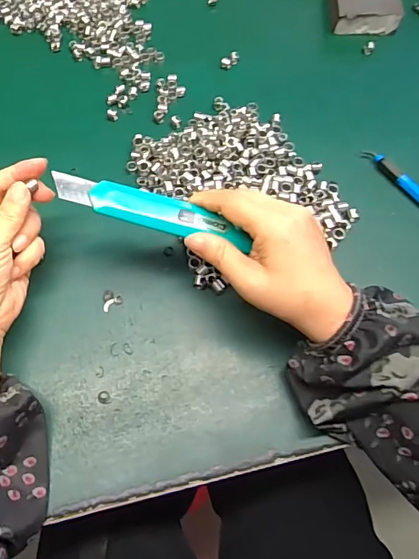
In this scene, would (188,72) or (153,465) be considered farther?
(188,72)

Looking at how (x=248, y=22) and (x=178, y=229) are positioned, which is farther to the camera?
(x=248, y=22)

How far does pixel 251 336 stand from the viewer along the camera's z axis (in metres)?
0.366

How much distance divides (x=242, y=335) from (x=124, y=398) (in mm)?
101

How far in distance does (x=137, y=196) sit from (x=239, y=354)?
0.473 ft

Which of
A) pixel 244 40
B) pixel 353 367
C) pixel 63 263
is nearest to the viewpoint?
pixel 353 367

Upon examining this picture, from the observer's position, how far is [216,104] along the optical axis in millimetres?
440

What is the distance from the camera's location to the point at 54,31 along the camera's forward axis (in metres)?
0.455

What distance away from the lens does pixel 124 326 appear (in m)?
0.358

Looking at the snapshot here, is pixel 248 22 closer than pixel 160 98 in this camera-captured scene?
No

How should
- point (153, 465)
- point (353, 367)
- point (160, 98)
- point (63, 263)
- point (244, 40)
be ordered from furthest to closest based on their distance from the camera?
point (244, 40)
point (160, 98)
point (63, 263)
point (153, 465)
point (353, 367)

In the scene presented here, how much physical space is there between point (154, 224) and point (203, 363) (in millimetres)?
115

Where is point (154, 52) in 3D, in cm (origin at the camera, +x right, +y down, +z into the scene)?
(-5.8, -24.4, 45.5)

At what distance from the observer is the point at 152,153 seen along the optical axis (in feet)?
1.314

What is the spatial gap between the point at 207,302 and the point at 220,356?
0.042 metres

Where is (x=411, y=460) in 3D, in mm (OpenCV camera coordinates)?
(126, 112, 328)

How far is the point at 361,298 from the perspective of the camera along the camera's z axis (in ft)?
1.022

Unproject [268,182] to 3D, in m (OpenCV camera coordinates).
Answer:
(0.053, -0.088, 0.408)

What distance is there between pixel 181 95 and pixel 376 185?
207 mm

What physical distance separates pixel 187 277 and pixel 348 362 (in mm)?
137

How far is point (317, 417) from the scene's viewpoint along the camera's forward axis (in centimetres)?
32.4

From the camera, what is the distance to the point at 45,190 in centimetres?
30.8

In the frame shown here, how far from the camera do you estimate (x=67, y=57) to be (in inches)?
17.70
